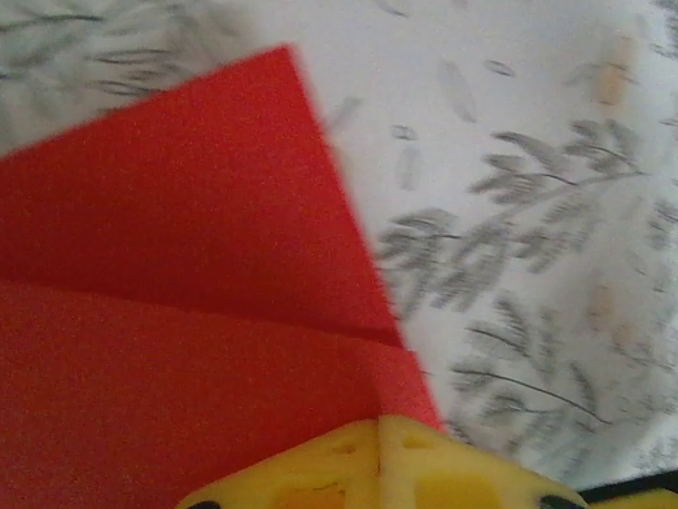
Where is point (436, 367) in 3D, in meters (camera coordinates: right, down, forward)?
(0.021, 0.025, 0.109)

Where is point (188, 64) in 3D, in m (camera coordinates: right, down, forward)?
(-0.021, -0.027, 0.073)

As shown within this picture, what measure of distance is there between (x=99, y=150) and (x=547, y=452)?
0.441ft

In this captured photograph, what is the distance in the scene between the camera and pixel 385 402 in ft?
0.307

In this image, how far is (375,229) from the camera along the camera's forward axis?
9.5cm

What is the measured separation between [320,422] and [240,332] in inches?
0.87

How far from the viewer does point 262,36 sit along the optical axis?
78 millimetres

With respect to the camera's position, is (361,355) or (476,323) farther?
(476,323)

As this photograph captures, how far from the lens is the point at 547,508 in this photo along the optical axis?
0.192 ft

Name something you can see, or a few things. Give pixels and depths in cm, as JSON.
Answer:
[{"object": "paper", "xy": [145, 310], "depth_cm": 7.2}]

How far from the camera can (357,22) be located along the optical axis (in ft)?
0.283

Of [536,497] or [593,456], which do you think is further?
[593,456]

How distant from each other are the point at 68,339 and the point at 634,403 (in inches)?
6.73

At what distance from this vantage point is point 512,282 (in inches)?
4.68

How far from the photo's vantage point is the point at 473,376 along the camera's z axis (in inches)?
4.56

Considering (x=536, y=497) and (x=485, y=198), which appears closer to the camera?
(x=536, y=497)

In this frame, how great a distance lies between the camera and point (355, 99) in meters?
0.088
